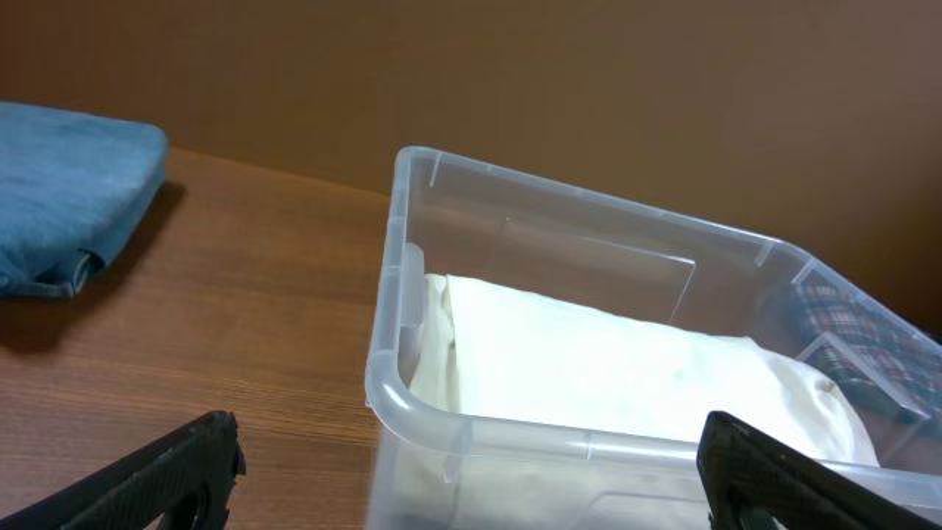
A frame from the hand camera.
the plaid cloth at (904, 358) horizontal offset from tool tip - Right: 312 mm.
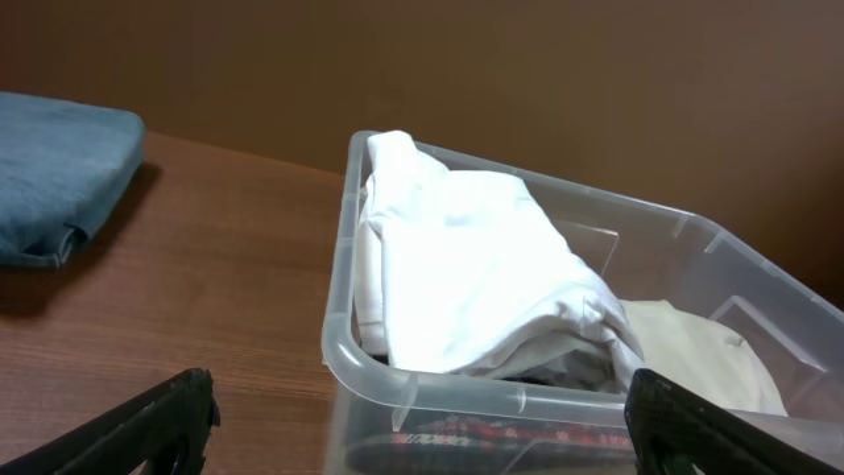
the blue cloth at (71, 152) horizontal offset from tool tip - Left: 308 mm.
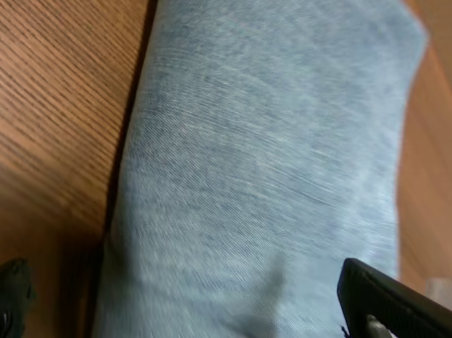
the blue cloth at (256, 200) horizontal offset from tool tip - Right: 27 mm.
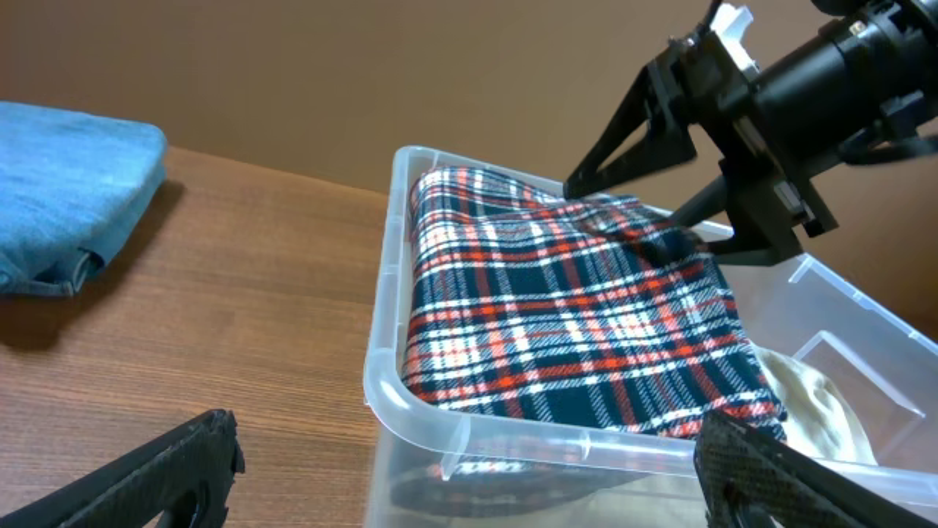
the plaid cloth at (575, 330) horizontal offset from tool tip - Right: 54 mm.
